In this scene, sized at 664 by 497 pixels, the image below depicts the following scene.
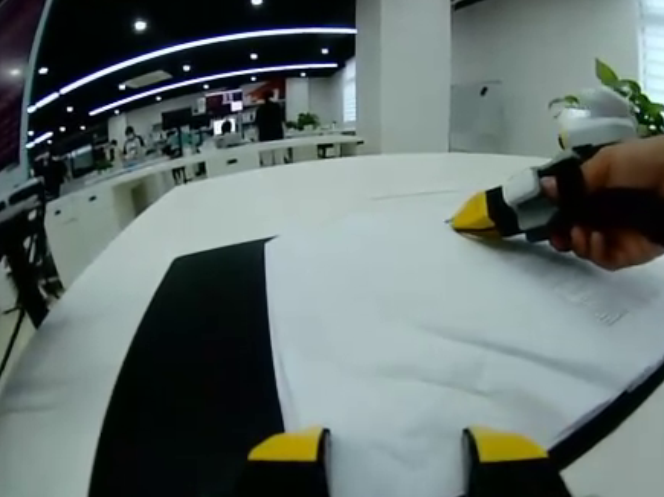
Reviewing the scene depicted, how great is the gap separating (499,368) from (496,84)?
342.7 cm

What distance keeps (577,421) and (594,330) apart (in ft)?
0.246

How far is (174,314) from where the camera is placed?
0.223 m

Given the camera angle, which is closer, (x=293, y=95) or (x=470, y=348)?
(x=470, y=348)

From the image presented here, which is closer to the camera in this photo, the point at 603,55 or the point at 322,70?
the point at 603,55

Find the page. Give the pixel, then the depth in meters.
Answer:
(440, 334), 0.164 meters

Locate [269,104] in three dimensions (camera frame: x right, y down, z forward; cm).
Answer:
(-94.1, -200.4, 412.9)

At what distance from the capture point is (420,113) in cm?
270.5

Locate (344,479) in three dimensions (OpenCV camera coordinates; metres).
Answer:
(0.000, 0.084, 0.096)

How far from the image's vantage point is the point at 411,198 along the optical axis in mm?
464

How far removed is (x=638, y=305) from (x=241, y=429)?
0.261 meters

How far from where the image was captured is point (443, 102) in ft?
8.956

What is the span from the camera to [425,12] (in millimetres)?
2315

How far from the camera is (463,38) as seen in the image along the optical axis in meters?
3.146

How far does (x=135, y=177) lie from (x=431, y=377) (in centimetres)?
254.4

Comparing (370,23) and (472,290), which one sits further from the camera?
(370,23)

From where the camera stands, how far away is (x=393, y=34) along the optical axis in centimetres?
235.5

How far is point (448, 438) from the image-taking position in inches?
4.08
